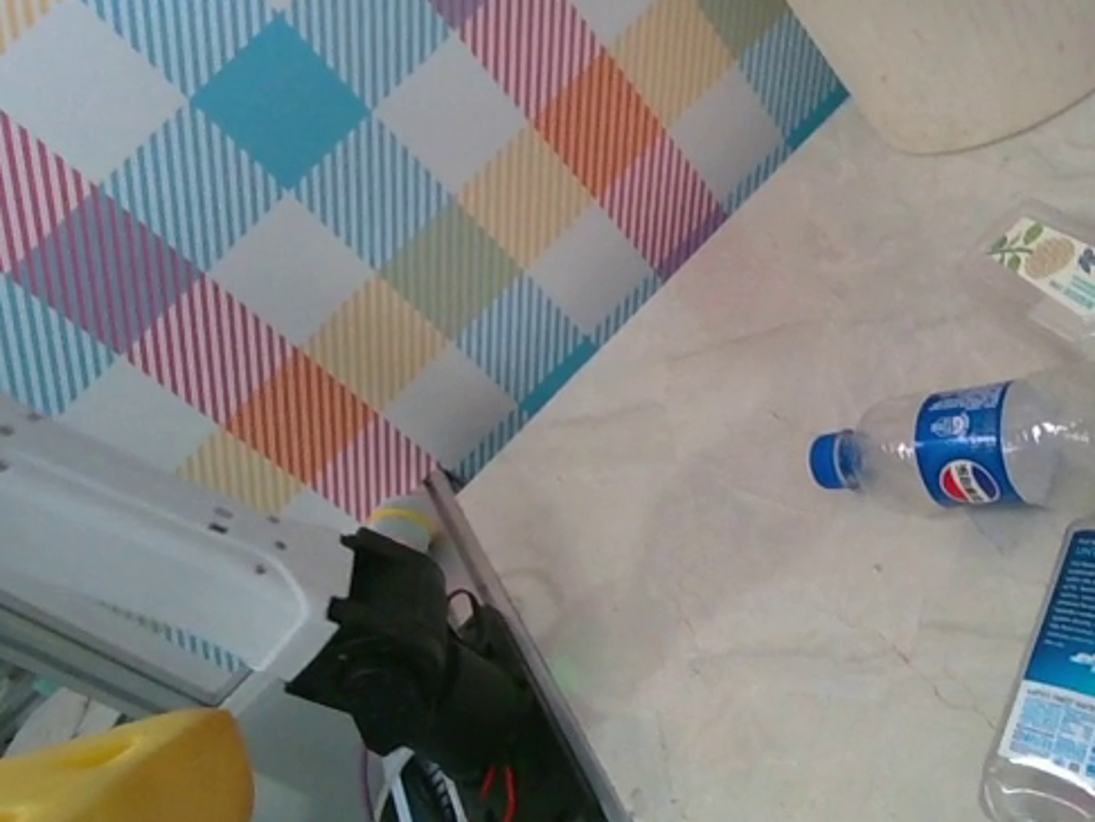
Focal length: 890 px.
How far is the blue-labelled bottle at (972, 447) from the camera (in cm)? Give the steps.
Physical span: about 5.3 cm
Endpoints: (971, 389), (974, 506)
Span in pixels = sqrt((974 - 971)^2 + (506 - 389)^2) = 117 px
Distance from the camera = focal length * physical span / span in pixels = 890 * 5.3 / 117 = 40.3 cm
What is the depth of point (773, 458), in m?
0.541
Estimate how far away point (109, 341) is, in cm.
64.1
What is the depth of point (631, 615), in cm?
52.9
